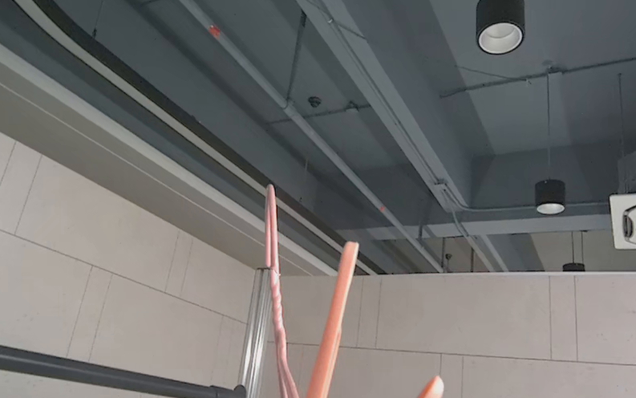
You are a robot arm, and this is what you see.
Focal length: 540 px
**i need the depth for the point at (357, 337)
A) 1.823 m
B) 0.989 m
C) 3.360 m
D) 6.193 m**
B

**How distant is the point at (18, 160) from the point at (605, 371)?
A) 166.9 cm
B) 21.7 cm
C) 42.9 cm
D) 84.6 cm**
D

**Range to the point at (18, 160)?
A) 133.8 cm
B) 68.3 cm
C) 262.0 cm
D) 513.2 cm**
B

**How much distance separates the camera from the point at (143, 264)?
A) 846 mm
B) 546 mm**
A

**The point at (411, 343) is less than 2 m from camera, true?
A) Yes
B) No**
A

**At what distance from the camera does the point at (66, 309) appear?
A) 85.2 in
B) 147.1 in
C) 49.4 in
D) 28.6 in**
D

